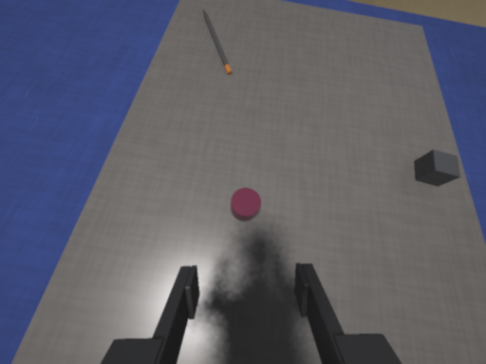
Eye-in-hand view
The gripper tips — how far from the cube at (437, 168) (centimetres)? Roughly is fine. Just the number. 25
Along the gripper's pointing direction, how far is the fingertip plane from the spot at (264, 258) (centimetres)? Roughly is fine. Just the number. 9
How far are the tips of the gripper jaws from the pen at (217, 44) (centimetres)? Roughly is fine. Just the number. 32
How far must the jaws travel forward to reach the level of the cylinder at (245, 204) (centimetres)? Roughly is fine. Just the number. 11
How far ahead, along the approach direction, is the spot at (383, 249) from the gripper fingers (centimetres)? Roughly is fine. Just the number. 10
